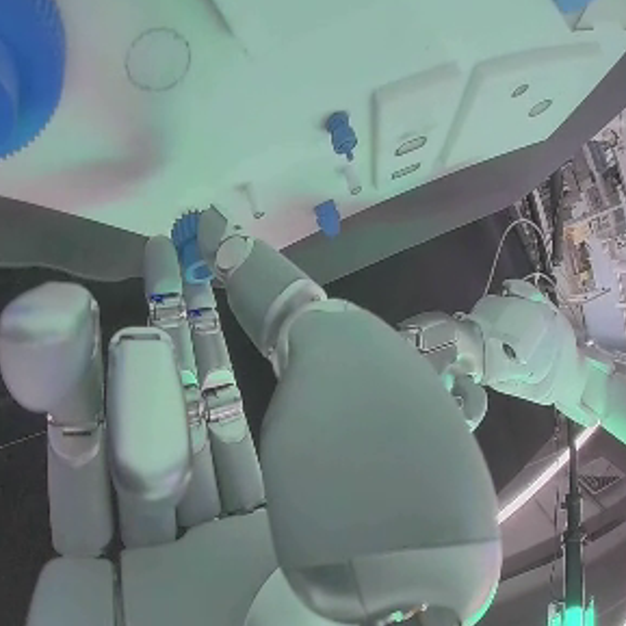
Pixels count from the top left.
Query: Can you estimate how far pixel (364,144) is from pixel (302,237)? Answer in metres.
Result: The distance is about 0.149 m.
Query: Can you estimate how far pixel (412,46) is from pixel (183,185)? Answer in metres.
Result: The distance is about 0.135 m.
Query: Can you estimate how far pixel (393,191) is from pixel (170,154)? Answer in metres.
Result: The distance is about 0.227 m.
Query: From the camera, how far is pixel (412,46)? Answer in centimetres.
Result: Approximately 11.7 cm.
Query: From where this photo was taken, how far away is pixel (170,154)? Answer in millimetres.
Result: About 126 mm.
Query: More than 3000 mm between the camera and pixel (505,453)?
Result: no
